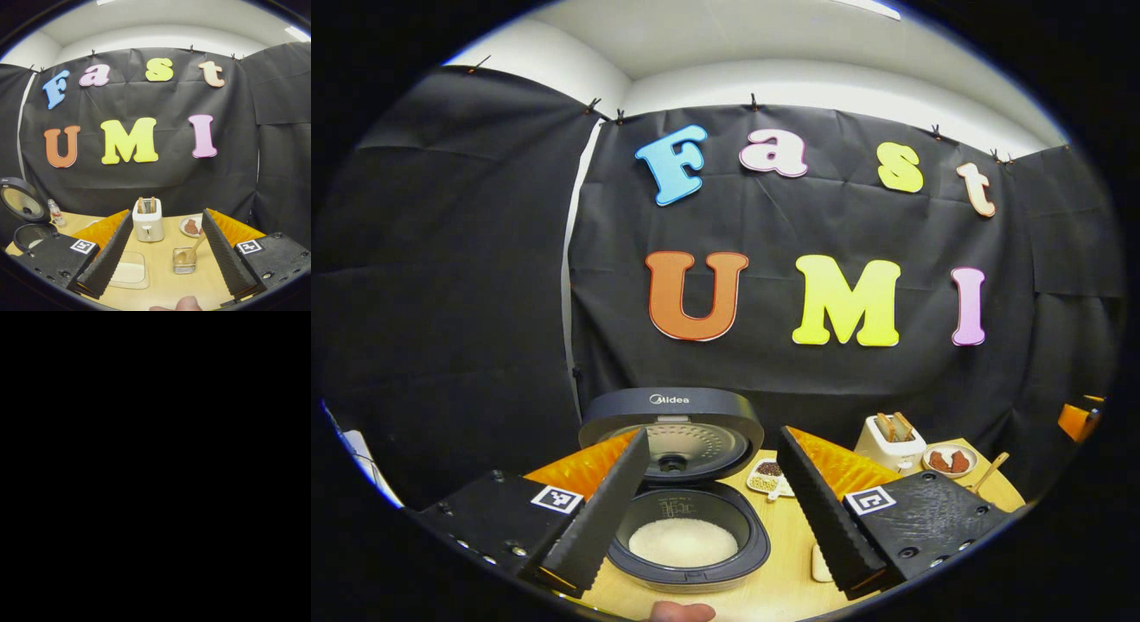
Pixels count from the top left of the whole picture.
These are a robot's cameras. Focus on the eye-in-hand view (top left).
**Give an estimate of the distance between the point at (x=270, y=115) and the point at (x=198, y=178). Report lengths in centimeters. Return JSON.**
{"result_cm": 77.5}

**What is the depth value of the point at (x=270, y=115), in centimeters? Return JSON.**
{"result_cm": 71.4}

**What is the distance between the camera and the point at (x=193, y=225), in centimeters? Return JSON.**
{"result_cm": 60.1}

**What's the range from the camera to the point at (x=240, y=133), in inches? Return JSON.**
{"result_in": 34.0}

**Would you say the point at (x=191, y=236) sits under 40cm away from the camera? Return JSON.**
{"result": false}

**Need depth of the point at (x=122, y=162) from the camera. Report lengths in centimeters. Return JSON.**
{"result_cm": 85.3}

